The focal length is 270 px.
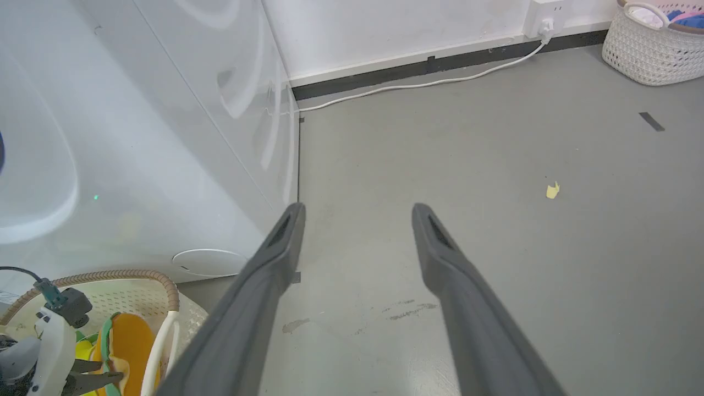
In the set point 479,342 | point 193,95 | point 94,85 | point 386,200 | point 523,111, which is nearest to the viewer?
point 479,342

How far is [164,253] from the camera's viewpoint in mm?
395

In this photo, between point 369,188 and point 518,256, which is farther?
point 369,188

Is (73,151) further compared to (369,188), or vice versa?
(369,188)

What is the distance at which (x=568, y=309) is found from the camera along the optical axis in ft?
1.37

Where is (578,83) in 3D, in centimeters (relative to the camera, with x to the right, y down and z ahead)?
(59.4, -34.8, 69.4)

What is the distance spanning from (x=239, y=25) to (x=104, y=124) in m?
0.33

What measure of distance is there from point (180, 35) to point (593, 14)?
1023 mm

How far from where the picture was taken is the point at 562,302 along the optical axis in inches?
16.79

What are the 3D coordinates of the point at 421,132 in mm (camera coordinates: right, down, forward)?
(166, -203, 661)

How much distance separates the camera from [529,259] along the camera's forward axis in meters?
0.47

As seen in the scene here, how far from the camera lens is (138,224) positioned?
1.095ft

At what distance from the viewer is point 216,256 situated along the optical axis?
420 mm

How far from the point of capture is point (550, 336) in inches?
15.73

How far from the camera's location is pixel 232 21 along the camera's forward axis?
0.42 meters

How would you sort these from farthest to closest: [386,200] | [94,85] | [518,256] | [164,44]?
1. [386,200]
2. [518,256]
3. [164,44]
4. [94,85]

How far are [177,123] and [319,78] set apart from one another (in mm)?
604

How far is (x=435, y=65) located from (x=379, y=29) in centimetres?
19.2

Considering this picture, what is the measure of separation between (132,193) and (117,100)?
11.9 cm

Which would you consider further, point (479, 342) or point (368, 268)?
point (368, 268)

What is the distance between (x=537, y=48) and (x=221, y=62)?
0.83 metres

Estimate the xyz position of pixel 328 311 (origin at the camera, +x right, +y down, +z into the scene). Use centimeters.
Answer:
(-4.5, 16.9, 47.3)

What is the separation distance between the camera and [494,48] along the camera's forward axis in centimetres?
74.0
